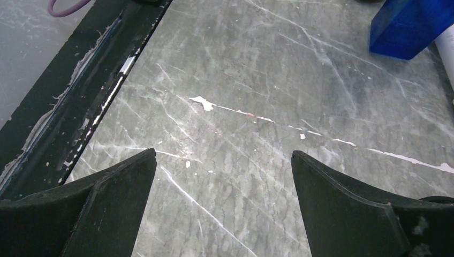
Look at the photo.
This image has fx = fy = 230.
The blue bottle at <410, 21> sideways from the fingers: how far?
Right: 8.5 in.
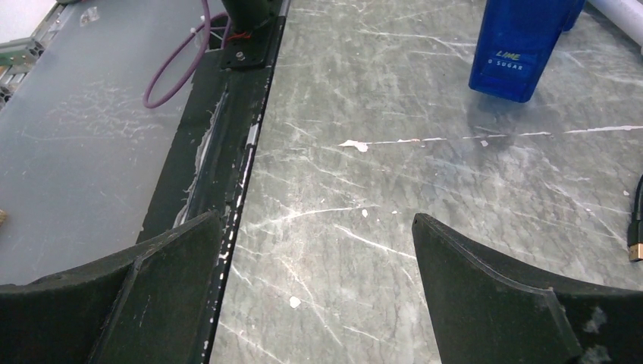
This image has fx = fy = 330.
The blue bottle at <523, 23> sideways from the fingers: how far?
Right: 6.5 in.
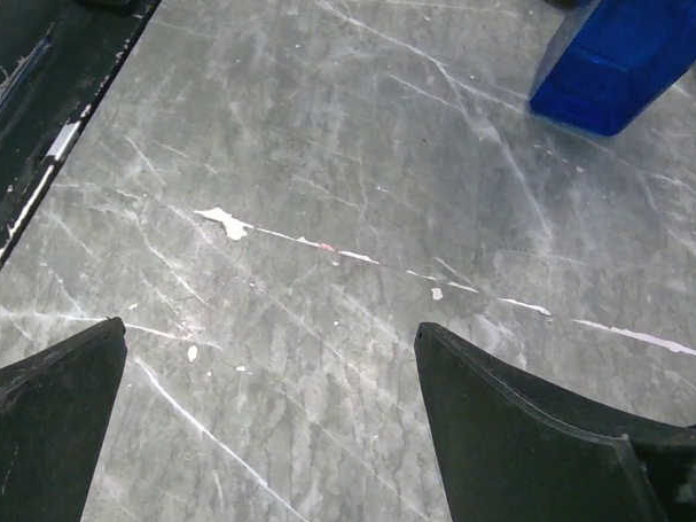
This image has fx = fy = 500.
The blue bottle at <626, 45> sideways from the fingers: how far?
Right: 7.3 in.
